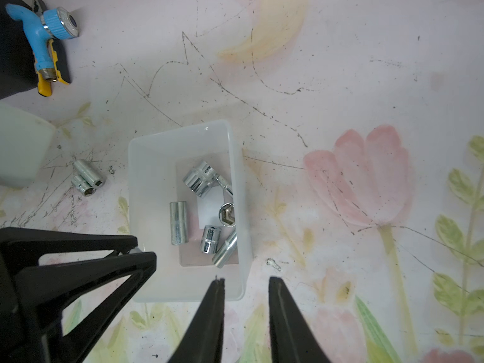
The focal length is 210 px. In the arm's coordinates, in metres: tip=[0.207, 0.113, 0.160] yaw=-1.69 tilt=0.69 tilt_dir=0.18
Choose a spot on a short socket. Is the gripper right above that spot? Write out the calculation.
Short socket: pixel (210, 237)
Where the gripper would land: (277, 244)
Error right in the picture ~ -0.072 m
Error up in the picture ~ 0.006 m
Picture right, in the arm's axes = (cos(yaw), sin(yaw)) = (cos(-1.69), sin(-1.69)) = (-0.119, -0.993)
Picture up, in the arm's axes = (-sin(yaw), cos(yaw)) = (0.993, -0.119)
Move = error right * picture right + error up * picture up = -0.072 * (-0.119, -0.993) + 0.006 * (0.993, -0.119) = (0.015, 0.071) m
New position = tip + move = (0.207, 0.113) + (0.015, 0.071) = (0.222, 0.184) m
Distance to move = sqrt(0.015**2 + 0.071**2) = 0.073 m
Lined up (within 0.02 m)? 0.073 >= 0.02, so no
